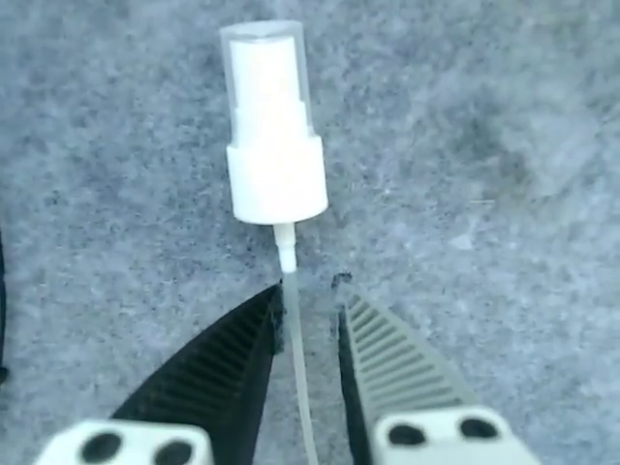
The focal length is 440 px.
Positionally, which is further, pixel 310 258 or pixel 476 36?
pixel 310 258

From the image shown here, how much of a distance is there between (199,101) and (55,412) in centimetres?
11.9

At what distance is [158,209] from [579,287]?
0.120 meters

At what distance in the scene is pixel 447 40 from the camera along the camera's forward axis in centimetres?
9.9

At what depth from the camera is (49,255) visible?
126 millimetres

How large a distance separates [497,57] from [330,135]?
4.2 centimetres

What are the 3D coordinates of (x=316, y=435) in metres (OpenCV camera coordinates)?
(0.002, 0.070, 0.152)

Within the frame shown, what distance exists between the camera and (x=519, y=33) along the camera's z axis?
98 mm

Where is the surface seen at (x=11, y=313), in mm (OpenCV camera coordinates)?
(-92, 25, 134)

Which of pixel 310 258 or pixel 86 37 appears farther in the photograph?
pixel 310 258

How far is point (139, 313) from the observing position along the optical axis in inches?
5.22

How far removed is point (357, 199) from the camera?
0.115 metres

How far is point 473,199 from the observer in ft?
0.375

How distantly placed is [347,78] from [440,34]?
0.89 inches

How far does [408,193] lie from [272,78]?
4.6 cm

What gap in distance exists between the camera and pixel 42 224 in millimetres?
122

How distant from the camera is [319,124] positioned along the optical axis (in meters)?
0.108

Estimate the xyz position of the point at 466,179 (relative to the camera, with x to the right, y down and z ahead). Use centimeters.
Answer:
(4.0, -1.3, 11.2)

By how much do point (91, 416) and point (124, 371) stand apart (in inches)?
0.96

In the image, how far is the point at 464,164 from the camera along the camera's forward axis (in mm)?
110
